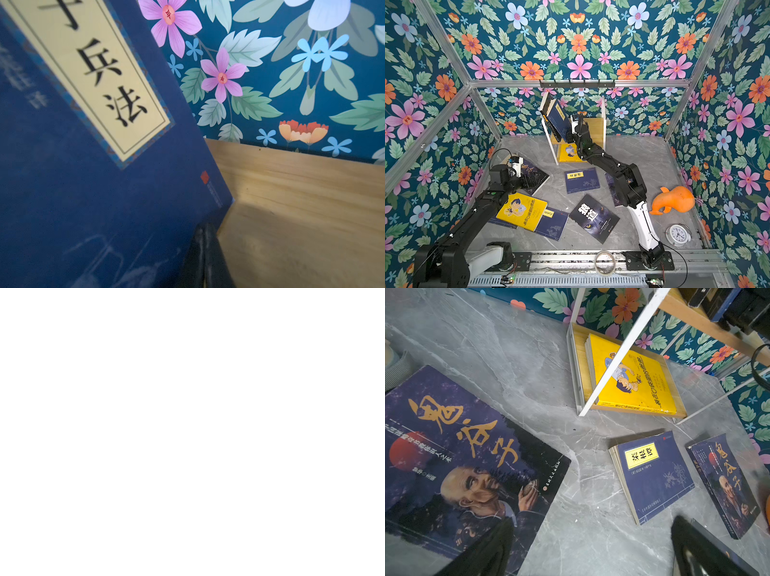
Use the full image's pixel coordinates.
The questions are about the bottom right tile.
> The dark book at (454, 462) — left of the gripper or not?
yes
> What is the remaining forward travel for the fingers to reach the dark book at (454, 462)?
about 9.2cm
